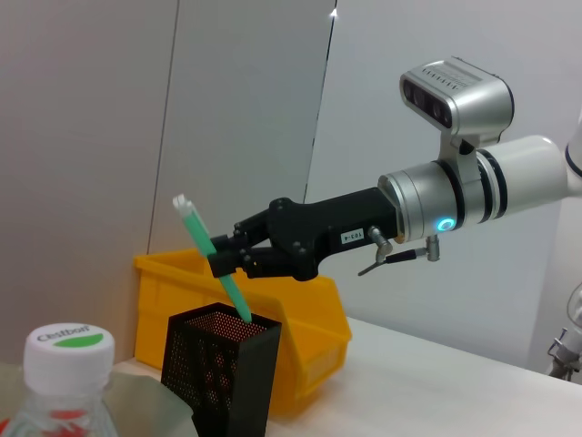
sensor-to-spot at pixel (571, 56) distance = 32.2 in
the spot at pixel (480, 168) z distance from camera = 17.0 in
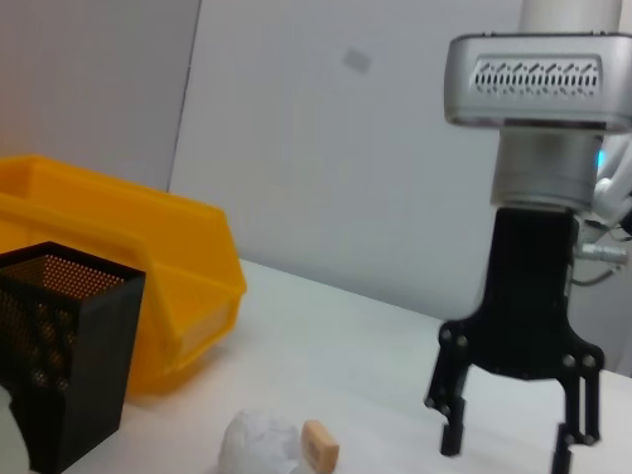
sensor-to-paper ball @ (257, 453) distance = 17.5 in
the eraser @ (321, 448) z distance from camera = 19.5 in
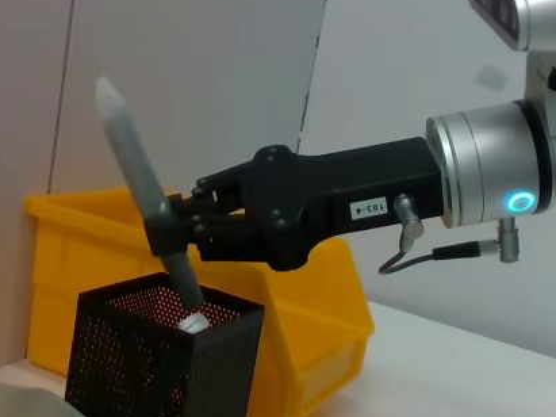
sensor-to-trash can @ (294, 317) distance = 24.4 in
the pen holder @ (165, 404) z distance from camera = 15.8 in
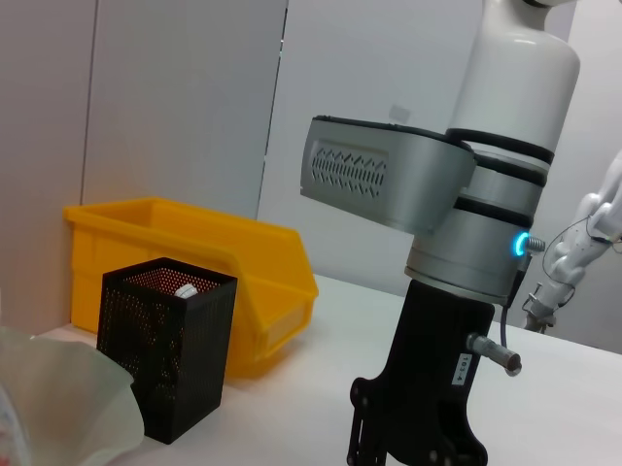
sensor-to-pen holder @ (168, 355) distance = 16.1 in
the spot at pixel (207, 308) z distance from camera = 16.7 in
